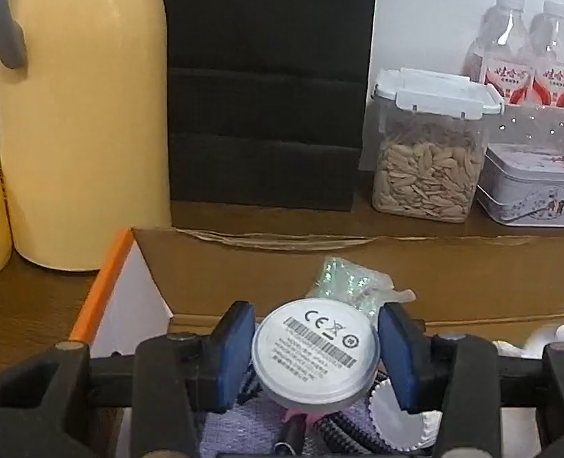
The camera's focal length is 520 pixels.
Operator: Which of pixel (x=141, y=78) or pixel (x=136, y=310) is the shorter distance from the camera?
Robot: Pixel (x=136, y=310).
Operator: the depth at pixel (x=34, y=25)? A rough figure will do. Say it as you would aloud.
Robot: Twenty-eight centimetres.
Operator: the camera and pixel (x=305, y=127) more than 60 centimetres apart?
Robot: No.
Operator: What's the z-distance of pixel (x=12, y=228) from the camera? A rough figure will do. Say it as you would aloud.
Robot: Thirty-seven centimetres.
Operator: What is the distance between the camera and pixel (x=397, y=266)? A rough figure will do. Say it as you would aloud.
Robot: Thirty-one centimetres.
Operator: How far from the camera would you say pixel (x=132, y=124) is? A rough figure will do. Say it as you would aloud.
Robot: Thirty-five centimetres.
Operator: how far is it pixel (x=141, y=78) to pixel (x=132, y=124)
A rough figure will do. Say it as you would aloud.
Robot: Three centimetres.
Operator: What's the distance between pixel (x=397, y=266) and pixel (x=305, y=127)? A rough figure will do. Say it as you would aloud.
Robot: Twenty centimetres.
